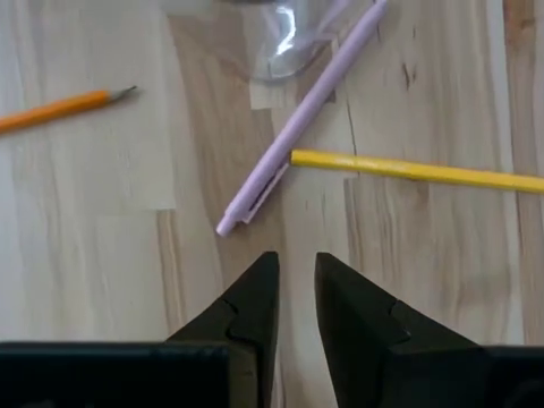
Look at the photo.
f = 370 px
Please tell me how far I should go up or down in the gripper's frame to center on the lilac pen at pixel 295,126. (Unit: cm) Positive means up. 3.0
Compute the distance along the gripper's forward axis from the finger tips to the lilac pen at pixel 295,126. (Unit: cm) 9.5
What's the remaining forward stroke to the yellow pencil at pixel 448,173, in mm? 85
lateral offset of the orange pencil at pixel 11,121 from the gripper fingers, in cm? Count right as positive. -14.9
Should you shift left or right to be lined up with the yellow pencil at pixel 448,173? right
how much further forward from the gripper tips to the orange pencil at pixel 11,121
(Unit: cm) 10.2
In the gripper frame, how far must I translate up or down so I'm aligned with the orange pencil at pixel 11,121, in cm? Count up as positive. 3.2
